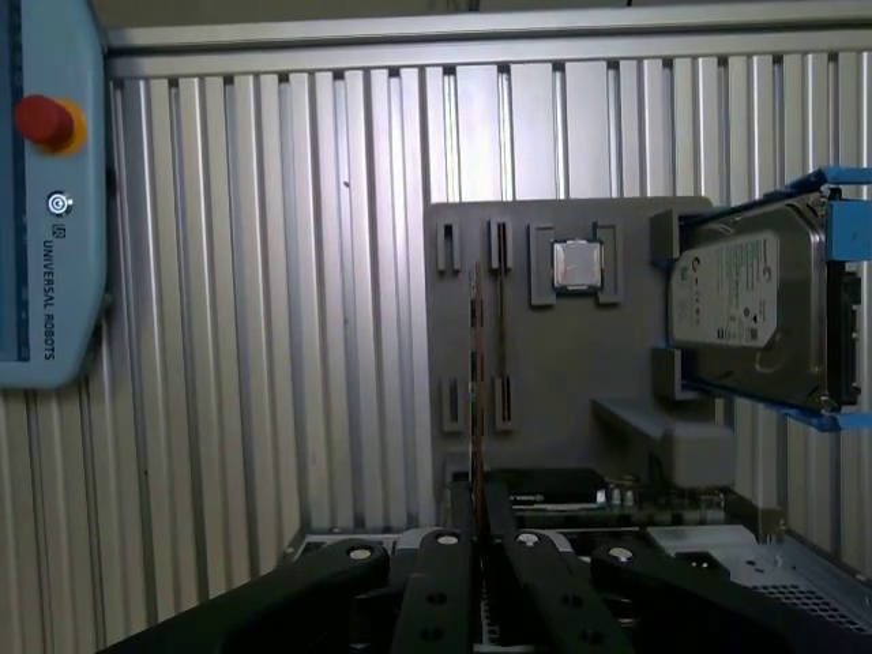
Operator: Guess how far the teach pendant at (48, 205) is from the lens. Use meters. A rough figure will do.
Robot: 0.35 meters
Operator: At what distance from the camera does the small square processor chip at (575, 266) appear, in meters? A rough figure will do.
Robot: 0.37 meters
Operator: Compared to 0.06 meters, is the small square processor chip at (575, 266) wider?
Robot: nope
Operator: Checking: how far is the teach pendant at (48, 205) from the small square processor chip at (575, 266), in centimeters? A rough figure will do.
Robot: 35 centimeters
